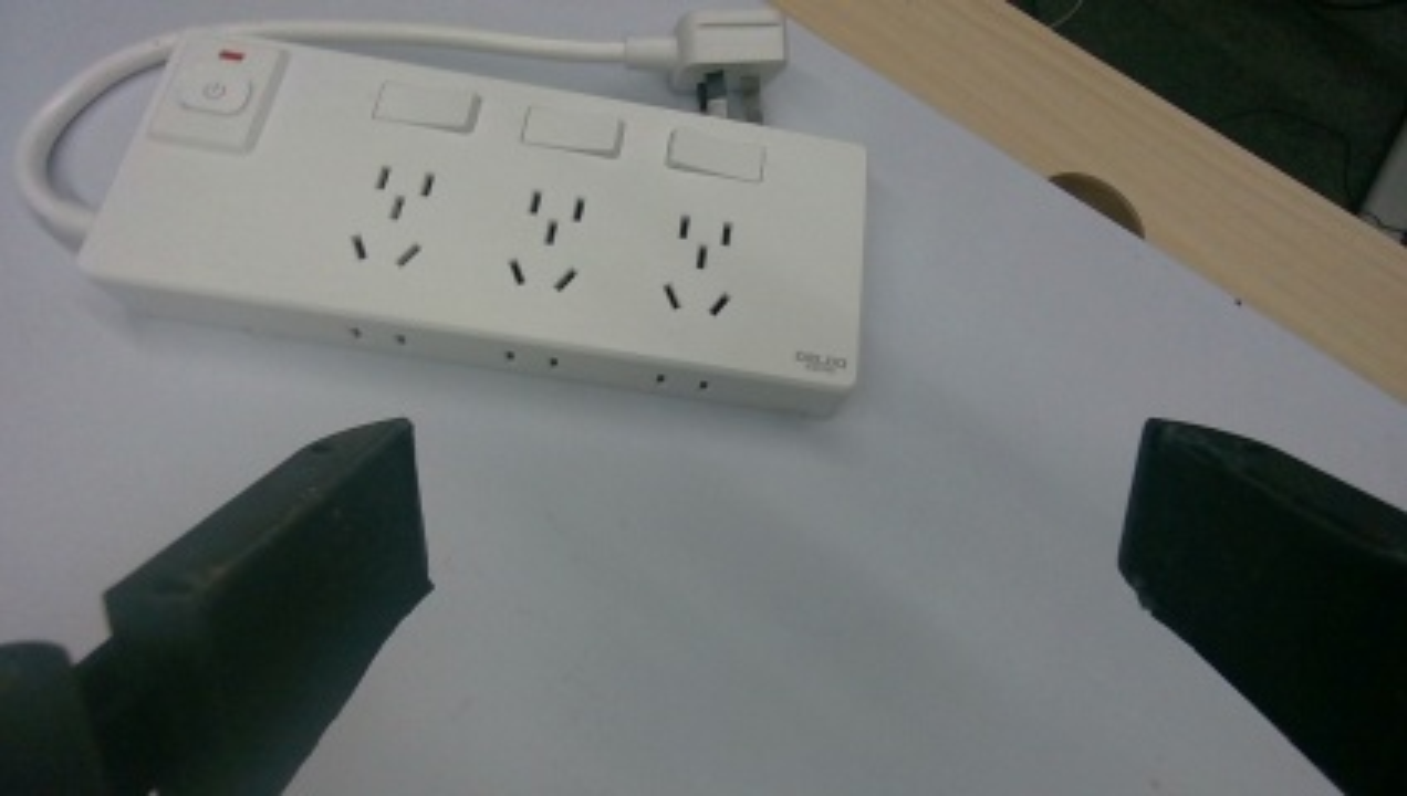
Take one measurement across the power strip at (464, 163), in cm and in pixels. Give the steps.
True size ≈ 25.7 cm
Opposite edges: (48, 103), (862, 222)
Apparent size = sqrt((862 - 48)^2 + (222 - 103)^2) = 823 px
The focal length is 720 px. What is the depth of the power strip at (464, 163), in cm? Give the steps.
Depth = focal length * true size / apparent size = 720 * 25.7 / 823 = 22.5 cm
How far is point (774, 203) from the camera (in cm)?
22.0
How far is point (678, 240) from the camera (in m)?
0.212
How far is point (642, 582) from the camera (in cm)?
20.2
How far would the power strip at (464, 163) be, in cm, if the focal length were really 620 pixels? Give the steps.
Depth = focal length * true size / apparent size = 620 * 25.7 / 823 = 19.4 cm
